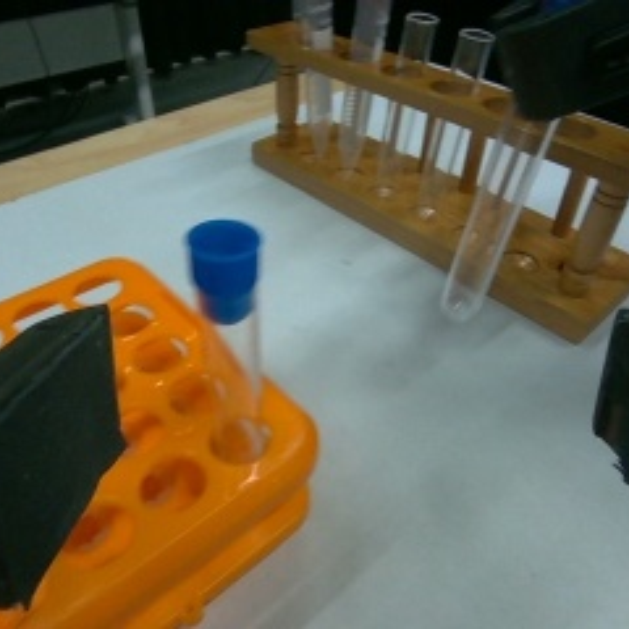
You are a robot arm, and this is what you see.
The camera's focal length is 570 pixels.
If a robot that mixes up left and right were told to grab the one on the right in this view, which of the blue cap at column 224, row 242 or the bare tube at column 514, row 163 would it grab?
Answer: the blue cap
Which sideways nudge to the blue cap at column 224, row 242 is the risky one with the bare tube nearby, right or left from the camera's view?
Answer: right
